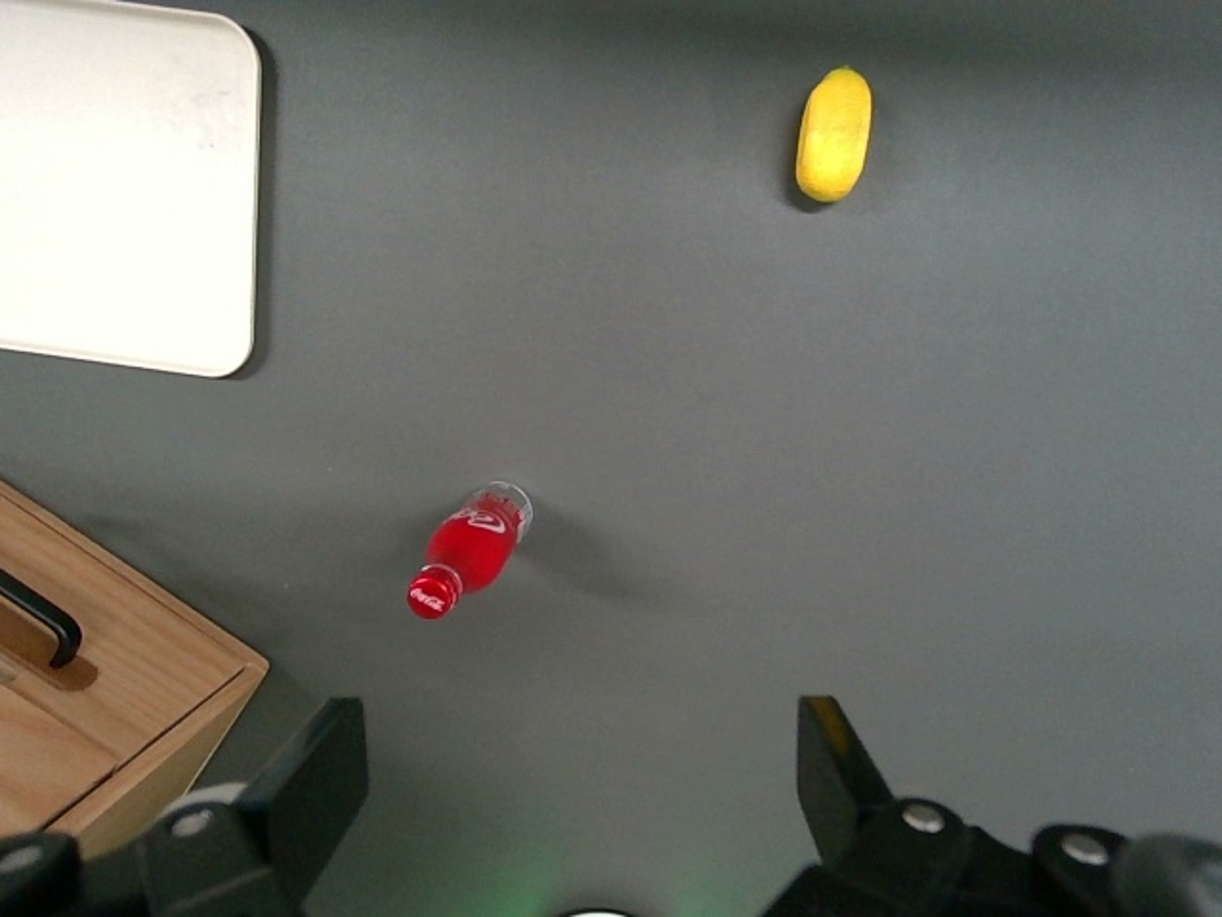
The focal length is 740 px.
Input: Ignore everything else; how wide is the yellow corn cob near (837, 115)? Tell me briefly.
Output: My estimate is 0.046 m.
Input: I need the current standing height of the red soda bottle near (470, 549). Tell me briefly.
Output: Its top is 0.191 m up.
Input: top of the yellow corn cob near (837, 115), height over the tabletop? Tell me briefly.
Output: It reaches 0.054 m.
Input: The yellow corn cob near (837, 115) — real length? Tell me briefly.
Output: Maybe 0.091 m.
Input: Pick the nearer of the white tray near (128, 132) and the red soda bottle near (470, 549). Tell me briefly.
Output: The closer one is the red soda bottle.
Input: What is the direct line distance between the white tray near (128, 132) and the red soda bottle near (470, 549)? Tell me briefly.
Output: About 0.430 m apart.
